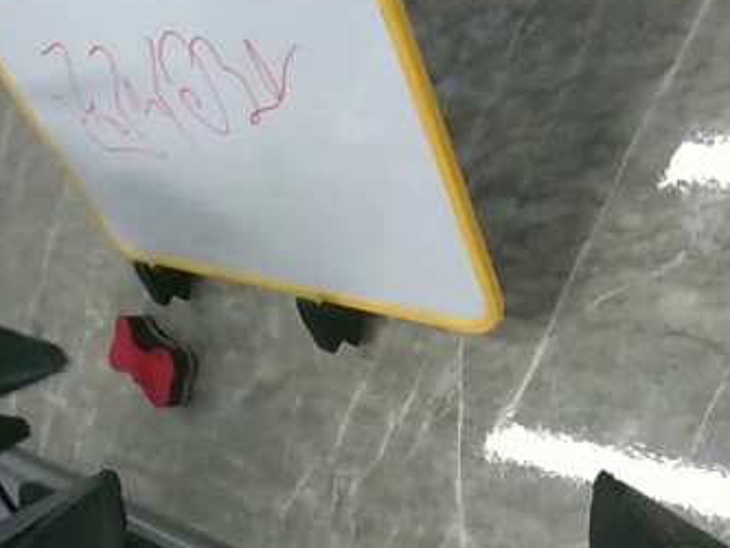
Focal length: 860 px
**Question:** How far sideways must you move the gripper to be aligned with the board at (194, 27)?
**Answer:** Left by 71 mm.

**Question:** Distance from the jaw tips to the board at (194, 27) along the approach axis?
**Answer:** 240 mm.

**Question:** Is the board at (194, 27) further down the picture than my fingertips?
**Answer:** No.

